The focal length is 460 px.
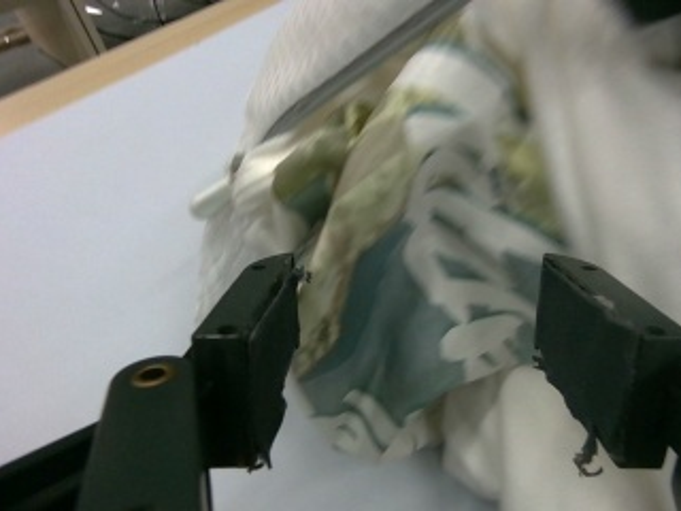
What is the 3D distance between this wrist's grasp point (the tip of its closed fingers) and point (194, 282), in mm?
167

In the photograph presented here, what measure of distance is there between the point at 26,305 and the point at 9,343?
2.2 cm

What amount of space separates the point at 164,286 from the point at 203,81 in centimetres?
19.5

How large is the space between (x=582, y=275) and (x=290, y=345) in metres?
0.057

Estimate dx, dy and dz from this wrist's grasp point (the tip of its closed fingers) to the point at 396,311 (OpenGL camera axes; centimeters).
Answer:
(-0.3, -0.9, -2.3)

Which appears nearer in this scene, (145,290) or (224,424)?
(224,424)

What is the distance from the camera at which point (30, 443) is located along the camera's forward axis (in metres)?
0.201

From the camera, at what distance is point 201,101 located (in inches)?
13.92

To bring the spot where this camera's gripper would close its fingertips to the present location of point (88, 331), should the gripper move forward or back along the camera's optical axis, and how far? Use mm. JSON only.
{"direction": "forward", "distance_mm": 122}

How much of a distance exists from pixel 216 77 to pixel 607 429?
37.3cm

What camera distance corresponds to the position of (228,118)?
1.110 feet

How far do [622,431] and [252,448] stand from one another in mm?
57

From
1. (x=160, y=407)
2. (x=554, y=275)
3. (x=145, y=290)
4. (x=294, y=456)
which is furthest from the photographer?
(x=145, y=290)

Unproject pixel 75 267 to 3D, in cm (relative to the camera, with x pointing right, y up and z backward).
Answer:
(-14.2, -0.6, -26.1)

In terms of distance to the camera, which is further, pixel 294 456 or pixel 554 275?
pixel 294 456

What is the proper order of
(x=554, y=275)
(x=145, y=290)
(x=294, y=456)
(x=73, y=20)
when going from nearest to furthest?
(x=554, y=275), (x=294, y=456), (x=145, y=290), (x=73, y=20)

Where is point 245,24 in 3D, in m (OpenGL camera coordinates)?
(-0.085, 0.209, -0.426)

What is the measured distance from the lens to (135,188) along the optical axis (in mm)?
297

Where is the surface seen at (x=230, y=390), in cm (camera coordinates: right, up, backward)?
(-1.6, -2.0, -7.1)

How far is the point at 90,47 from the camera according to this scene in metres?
1.407

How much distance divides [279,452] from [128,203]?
0.181 meters

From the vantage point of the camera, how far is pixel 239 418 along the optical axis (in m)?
0.072

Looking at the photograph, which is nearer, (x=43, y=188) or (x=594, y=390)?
(x=594, y=390)

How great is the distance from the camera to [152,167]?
310mm

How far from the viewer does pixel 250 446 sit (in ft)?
0.238

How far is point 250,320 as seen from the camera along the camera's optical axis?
7.5cm

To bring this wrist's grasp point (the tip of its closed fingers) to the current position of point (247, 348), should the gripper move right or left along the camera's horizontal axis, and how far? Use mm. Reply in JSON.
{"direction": "left", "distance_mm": 33}
